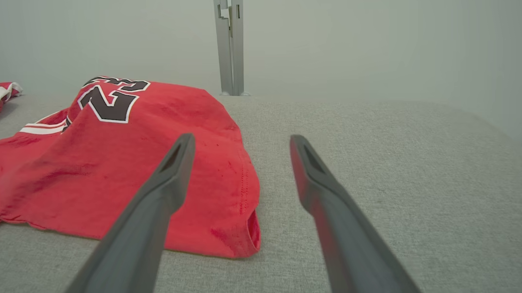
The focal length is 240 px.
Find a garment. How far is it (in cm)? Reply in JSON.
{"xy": [55, 178], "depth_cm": 23.8}
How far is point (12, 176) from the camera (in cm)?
24.3
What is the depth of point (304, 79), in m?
0.731
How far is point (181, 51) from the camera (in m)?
0.744
